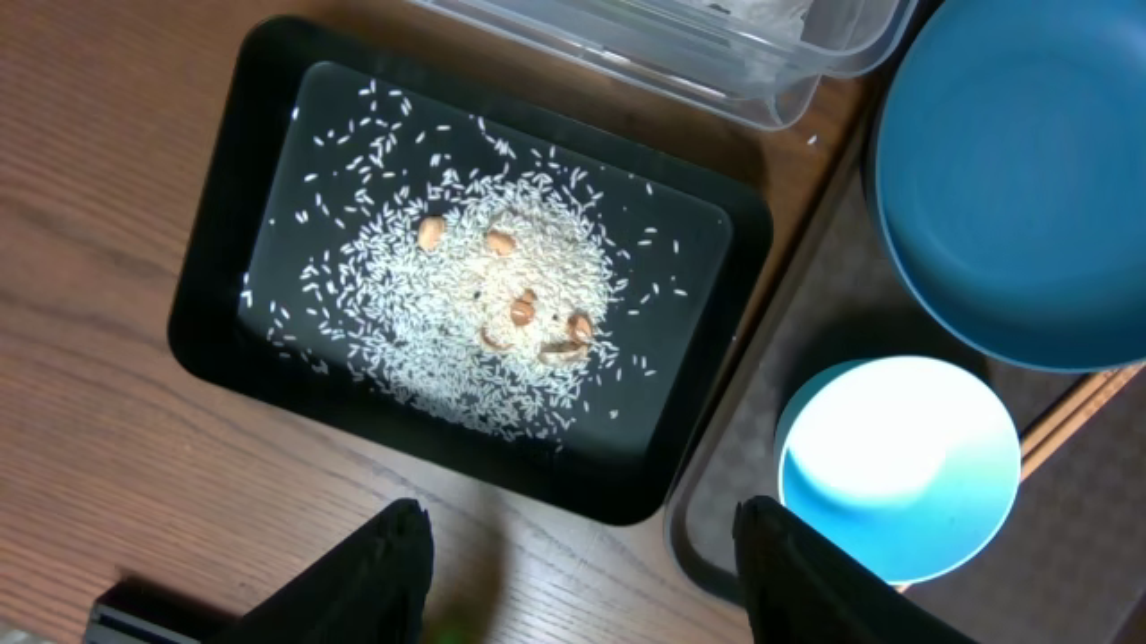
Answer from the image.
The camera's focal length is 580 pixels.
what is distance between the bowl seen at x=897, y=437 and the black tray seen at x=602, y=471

about 16.7 centimetres

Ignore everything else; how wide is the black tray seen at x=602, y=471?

about 19.1 centimetres

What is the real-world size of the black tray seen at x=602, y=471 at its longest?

about 27.1 centimetres

